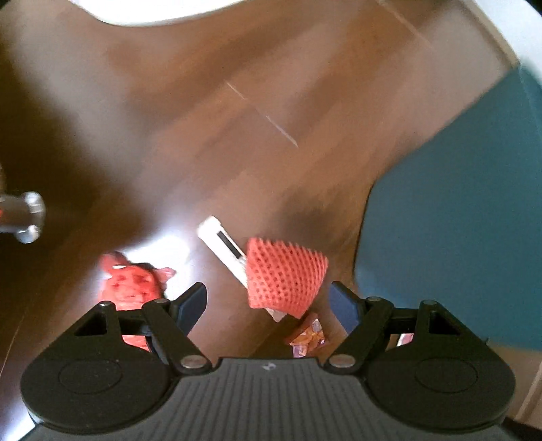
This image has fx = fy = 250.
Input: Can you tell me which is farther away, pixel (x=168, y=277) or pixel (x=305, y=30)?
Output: pixel (x=305, y=30)
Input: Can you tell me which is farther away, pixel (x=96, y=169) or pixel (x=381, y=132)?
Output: pixel (x=381, y=132)
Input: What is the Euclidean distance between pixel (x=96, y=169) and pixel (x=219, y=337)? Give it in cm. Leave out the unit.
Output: 28.8
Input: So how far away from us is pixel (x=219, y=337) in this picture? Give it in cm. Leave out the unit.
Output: 31.4
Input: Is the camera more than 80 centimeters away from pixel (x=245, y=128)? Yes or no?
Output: no
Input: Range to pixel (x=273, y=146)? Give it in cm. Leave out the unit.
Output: 35.4
